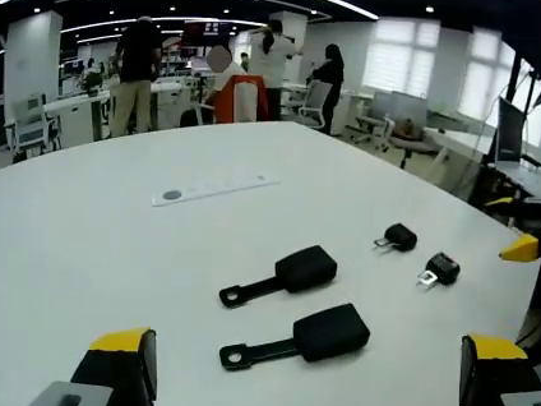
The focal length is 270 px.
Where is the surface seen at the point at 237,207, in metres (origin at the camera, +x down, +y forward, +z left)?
(0.009, 0.534, 0.064)

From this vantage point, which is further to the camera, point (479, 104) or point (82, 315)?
point (479, 104)

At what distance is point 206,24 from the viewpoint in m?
2.960

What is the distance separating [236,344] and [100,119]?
3049 mm

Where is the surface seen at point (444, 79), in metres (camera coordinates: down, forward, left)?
(-2.351, 3.912, -3.149)

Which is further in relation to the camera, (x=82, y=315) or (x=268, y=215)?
(x=268, y=215)

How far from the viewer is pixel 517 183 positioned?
59.1 centimetres

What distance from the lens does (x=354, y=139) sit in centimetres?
401.4

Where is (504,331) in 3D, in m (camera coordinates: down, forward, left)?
(0.192, 0.255, -0.339)

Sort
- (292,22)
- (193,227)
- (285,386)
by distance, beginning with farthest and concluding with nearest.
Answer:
1. (292,22)
2. (193,227)
3. (285,386)

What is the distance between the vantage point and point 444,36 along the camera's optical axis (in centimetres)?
364.7

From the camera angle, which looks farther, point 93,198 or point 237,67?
point 237,67

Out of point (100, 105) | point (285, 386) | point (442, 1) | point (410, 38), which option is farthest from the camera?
point (410, 38)

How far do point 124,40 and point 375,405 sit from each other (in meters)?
3.013

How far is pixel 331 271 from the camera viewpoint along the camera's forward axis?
0.350 m

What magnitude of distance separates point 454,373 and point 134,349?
329mm

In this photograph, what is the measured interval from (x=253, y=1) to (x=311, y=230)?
6.742 m

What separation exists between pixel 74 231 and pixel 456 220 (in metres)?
0.842

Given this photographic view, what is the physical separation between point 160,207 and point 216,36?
3.373 meters

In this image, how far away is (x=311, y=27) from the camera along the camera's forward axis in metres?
6.161

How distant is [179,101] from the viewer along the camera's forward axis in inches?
108.54

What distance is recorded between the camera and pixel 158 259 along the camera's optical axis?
14.76 inches

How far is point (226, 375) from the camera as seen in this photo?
0.752 ft
